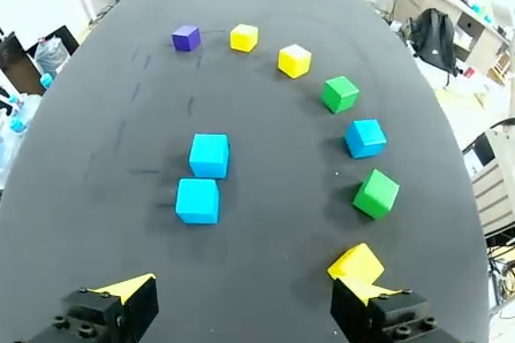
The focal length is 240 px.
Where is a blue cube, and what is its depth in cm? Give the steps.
Position in the image: (198, 196)
Endpoints: (176, 201), (218, 201)
Size in the image = 218 - 176 = 42 px
Physical size ~ 3.4 cm
Depth = focal length * physical size / size in the image = 240 * 3.4 / 42 = 19.4 cm
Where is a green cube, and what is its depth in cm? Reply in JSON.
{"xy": [377, 193], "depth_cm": 19.0}
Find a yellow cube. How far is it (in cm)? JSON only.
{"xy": [295, 59], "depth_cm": 26.1}
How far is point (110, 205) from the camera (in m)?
0.222
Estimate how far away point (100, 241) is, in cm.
20.7
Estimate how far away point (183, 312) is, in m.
0.183
